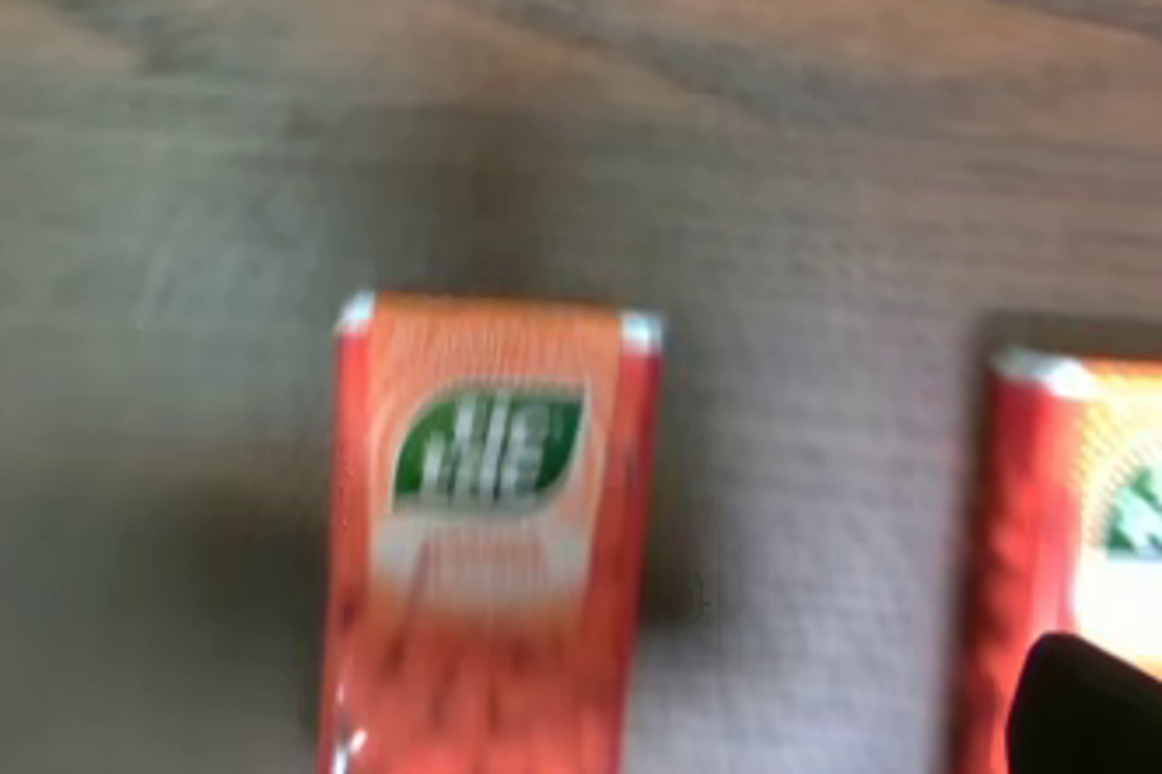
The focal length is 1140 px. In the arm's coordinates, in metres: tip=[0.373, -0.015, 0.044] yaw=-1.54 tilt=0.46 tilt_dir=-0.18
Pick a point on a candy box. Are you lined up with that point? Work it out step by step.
Candy box: pixel (491, 415)
Where the gripper would land: (431, 586)
Error right in the picture: about 0.006 m
Error up in the picture: about 0.020 m
Picture right, in the arm's axes = (cos(yaw), sin(yaw)) = (cos(-1.54), sin(-1.54)) = (0.031, -1.000)
Picture up, in the arm's axes = (-sin(yaw), cos(yaw)) = (1.000, 0.031)
Move = error right * picture right + error up * picture up = 0.006 * (0.031, -1.000) + 0.020 * (1.000, 0.031) = (0.020, -0.005) m
Goal = tip + move = (0.373, -0.015) + (0.020, -0.005) = (0.393, -0.020) m
Length of the move = sqrt(0.020^2 + (-0.005)^2) = 0.021 m
Lined up (within 0.02 m)? 0.021 >= 0.02, so no
